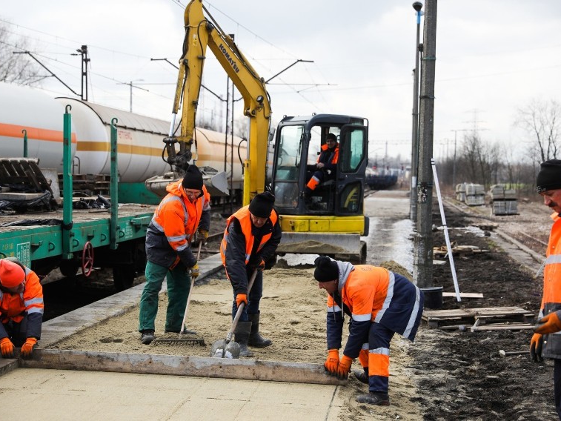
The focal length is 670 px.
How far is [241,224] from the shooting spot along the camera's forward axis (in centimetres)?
644

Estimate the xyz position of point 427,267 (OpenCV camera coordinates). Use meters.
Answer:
(2.23, 0.87, 10.22)

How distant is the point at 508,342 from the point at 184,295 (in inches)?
146

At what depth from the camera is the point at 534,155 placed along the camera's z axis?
53084 mm

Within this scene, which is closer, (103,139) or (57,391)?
(57,391)

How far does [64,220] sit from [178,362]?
2780 mm

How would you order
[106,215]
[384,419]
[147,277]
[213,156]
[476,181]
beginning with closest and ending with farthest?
[384,419], [147,277], [106,215], [213,156], [476,181]

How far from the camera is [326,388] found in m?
5.58

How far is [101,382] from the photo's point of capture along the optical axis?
5611 mm

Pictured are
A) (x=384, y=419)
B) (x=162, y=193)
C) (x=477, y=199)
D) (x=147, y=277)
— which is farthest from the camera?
(x=477, y=199)

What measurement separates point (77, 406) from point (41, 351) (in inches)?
46.5

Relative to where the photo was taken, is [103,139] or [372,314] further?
[103,139]

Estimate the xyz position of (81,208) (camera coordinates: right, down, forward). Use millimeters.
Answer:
(-3206, -30, 10774)

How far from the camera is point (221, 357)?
6.11m

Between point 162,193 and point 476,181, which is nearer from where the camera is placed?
point 162,193

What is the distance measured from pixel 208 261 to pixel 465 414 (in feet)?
31.1

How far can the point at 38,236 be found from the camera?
716 cm

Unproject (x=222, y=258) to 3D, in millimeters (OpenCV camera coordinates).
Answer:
(-590, 488, 6859)

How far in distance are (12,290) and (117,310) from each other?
2662 millimetres

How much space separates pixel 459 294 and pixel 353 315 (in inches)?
194

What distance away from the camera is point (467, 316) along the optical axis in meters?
8.64

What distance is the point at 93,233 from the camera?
8.66 metres

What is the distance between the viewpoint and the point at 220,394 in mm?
5368
